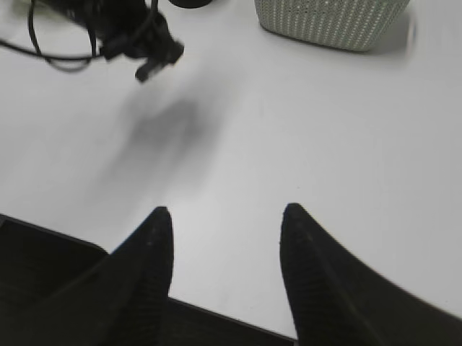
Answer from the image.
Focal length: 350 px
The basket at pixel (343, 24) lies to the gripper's right.
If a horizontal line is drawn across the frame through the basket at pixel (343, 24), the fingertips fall below it.
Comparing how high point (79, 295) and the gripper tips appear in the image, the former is lower.
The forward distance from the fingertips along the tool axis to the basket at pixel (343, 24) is 0.352 m.
